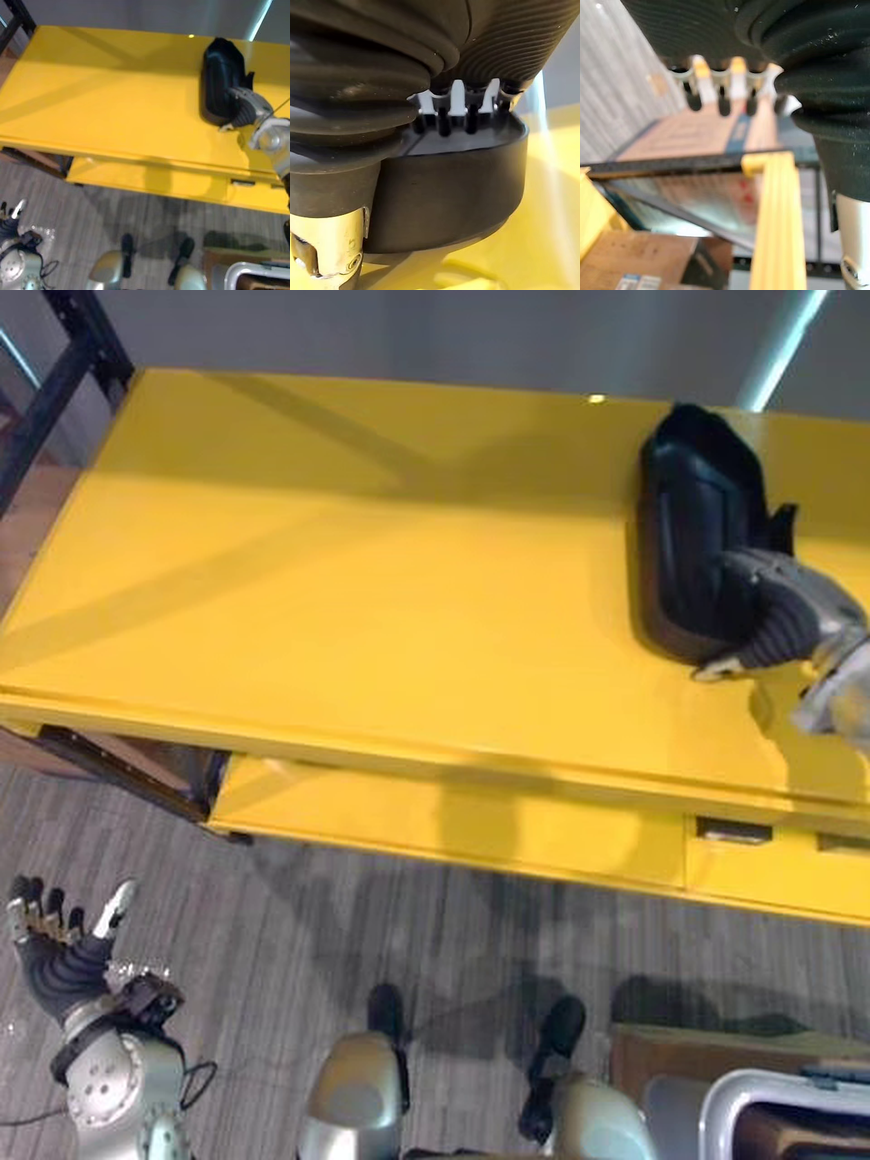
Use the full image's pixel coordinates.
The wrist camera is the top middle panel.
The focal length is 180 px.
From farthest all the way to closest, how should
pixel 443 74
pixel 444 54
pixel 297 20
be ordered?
pixel 443 74 → pixel 444 54 → pixel 297 20

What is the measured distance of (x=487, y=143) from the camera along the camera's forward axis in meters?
0.10

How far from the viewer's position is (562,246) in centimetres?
11.1

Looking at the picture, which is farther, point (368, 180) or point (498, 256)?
point (498, 256)

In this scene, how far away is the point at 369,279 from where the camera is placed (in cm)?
11.8

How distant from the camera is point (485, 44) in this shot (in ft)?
0.23

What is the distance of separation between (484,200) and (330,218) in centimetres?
7.3

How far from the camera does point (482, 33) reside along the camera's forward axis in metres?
0.07

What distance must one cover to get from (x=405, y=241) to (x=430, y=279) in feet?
0.13

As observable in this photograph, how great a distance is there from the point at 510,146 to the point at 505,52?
0.04m

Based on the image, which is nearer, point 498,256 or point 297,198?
point 297,198

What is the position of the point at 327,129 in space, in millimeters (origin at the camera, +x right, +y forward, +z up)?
(-31, 55, 4)

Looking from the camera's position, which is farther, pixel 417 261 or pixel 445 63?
pixel 417 261

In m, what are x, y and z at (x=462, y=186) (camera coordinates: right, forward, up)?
(0.014, 0.093, -0.022)

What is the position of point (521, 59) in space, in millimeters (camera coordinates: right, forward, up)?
(35, 73, 35)

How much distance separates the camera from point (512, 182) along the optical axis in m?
0.10

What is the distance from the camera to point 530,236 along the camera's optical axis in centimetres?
12.1

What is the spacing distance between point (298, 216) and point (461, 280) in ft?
0.32

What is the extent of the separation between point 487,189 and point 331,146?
0.08m

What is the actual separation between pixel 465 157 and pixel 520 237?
0.08 metres

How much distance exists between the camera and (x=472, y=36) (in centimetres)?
6.4

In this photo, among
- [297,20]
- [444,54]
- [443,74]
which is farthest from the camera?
[443,74]

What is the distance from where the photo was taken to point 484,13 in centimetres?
5.7
